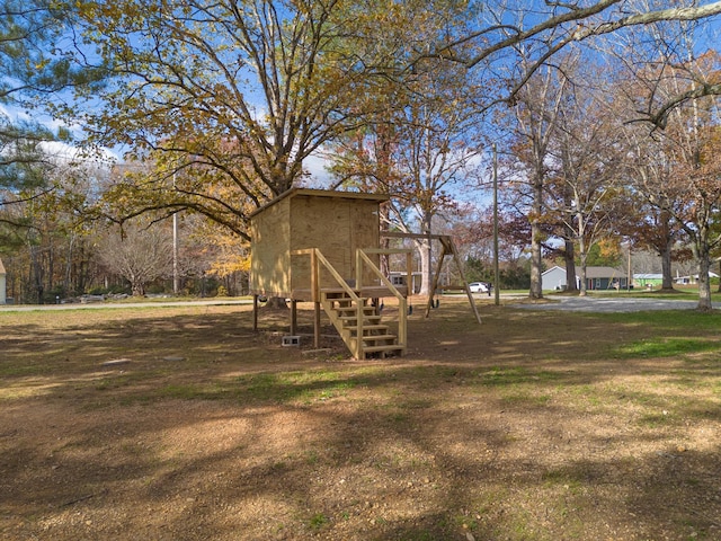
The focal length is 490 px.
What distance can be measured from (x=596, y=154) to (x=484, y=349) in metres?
15.7

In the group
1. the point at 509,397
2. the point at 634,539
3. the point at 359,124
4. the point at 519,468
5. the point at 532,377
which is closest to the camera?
the point at 634,539

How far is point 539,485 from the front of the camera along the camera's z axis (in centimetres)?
325

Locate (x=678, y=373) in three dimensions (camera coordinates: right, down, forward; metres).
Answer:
(4.19, 1.36, 6.42)

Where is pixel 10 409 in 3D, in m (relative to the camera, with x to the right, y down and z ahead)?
(-3.72, 1.48, 5.18)

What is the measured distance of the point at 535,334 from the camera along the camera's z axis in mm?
10945

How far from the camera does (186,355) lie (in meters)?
8.81

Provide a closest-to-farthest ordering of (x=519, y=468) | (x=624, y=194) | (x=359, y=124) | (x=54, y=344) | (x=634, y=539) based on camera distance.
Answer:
(x=634, y=539)
(x=519, y=468)
(x=54, y=344)
(x=359, y=124)
(x=624, y=194)

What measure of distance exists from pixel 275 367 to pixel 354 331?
5.17 feet

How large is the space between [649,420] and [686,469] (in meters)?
1.06

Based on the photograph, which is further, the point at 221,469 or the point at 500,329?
the point at 500,329

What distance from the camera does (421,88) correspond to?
501 inches

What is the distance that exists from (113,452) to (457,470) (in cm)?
274

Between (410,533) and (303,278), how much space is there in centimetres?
739

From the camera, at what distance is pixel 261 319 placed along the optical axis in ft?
50.7

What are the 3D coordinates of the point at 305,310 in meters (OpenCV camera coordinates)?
(-2.22, 1.63, 19.84)

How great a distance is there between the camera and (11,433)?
14.5 ft

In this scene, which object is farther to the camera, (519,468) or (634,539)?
(519,468)

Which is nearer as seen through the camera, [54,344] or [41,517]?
[41,517]

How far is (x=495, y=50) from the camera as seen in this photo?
7148mm

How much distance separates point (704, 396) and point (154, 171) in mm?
14186

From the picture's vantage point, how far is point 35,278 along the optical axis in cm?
4078

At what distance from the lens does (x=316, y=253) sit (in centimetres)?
882
